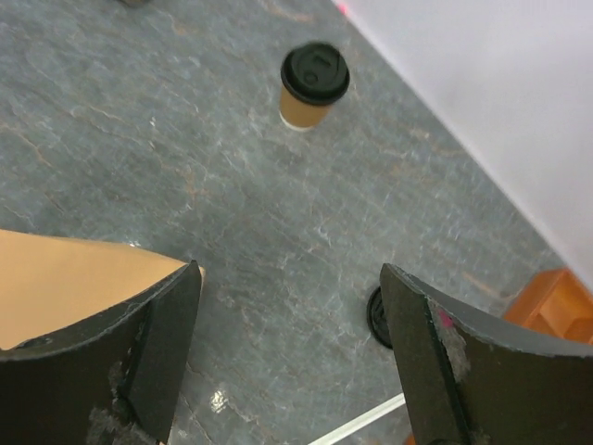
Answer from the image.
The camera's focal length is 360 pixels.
> How far does the arm still need to advance before the fingertips are even with the black lid near (316, 76) in centimetres?
34.4 cm
> how far ahead along the gripper direction is the white straw
Give it in centimetres.
1.2 cm
> If the gripper were to line up with the white straw, would it shift left or right?
Right
> Exercise: find the lateral displacement from the fingertips to the black lid near (316, 76). Give it in centimetres.
3.1 cm to the right
